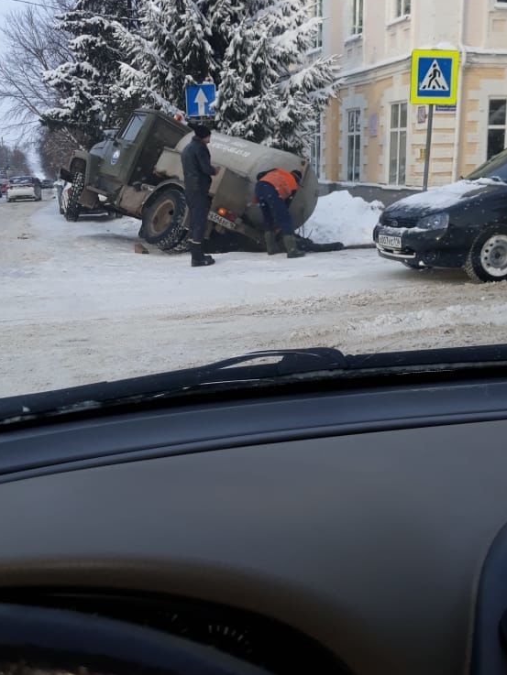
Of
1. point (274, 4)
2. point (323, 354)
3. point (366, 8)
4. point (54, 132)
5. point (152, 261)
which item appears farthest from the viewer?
point (54, 132)

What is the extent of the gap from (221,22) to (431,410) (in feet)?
54.7

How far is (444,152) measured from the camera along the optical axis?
18.3 m

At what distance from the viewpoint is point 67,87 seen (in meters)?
23.1

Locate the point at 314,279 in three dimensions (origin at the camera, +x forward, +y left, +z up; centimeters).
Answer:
(885, -71, 67)

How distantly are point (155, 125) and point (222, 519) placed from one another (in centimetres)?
1271

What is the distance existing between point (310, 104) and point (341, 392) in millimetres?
16358

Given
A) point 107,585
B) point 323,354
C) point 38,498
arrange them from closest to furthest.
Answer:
1. point 107,585
2. point 38,498
3. point 323,354

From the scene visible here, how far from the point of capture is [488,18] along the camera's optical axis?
17806mm

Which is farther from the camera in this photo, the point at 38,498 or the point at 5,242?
the point at 5,242

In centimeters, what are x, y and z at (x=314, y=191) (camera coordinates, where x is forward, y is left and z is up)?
(1277, -101, 243)

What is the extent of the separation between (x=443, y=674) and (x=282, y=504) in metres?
0.42

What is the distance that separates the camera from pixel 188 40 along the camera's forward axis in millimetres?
16722

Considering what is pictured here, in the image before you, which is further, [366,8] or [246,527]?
[366,8]

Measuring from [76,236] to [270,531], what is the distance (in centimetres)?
1453

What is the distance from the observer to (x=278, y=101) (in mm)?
16985

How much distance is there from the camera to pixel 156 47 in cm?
1706

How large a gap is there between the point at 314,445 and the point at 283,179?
405 inches

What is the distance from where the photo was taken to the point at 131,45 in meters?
17.0

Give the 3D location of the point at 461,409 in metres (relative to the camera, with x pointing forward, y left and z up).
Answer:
(1.90, -0.52, -0.18)

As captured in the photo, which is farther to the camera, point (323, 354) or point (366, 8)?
point (366, 8)

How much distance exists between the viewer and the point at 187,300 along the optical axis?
7.73 metres

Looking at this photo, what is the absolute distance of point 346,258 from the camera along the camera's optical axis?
35.9 feet
